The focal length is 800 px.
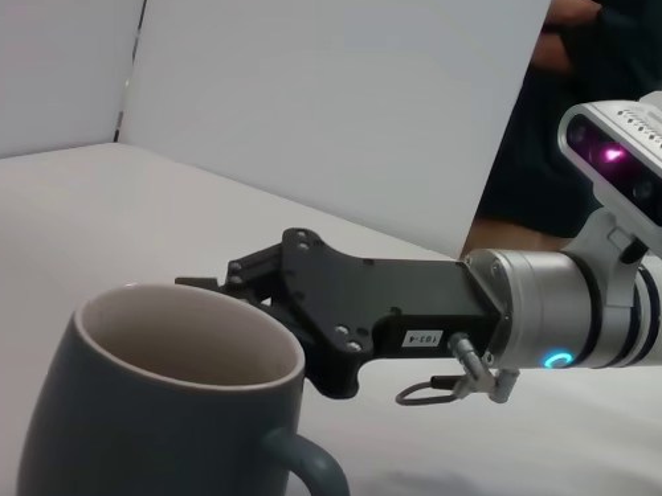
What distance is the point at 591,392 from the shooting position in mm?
581

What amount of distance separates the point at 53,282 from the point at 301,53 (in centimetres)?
41.7

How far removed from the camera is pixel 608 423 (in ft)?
1.761

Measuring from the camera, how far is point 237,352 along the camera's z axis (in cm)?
30.4

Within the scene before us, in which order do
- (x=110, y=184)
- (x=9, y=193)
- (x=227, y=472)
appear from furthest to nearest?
(x=110, y=184) → (x=9, y=193) → (x=227, y=472)

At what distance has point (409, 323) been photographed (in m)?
0.334

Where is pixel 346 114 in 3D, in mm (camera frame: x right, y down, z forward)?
(16, -138, 828)

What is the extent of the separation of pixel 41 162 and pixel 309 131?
0.265 m

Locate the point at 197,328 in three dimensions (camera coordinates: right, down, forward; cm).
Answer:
(-5.0, 3.1, 30.6)

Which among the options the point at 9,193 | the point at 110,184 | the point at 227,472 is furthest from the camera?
the point at 110,184

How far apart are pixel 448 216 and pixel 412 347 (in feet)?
1.619

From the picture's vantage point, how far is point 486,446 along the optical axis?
1.501ft

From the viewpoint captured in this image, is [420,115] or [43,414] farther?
[420,115]

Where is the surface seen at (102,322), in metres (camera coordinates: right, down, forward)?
(-0.080, 0.026, 0.284)

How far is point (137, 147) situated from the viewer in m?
0.903

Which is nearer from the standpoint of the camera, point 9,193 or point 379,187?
point 9,193

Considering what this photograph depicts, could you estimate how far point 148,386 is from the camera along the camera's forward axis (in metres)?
0.239

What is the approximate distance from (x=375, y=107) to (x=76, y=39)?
296 millimetres

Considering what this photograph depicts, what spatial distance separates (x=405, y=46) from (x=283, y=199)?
0.676 feet

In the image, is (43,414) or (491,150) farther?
(491,150)

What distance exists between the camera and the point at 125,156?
0.849 meters

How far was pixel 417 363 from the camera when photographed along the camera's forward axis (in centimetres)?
54.3

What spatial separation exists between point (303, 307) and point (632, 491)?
0.820 feet
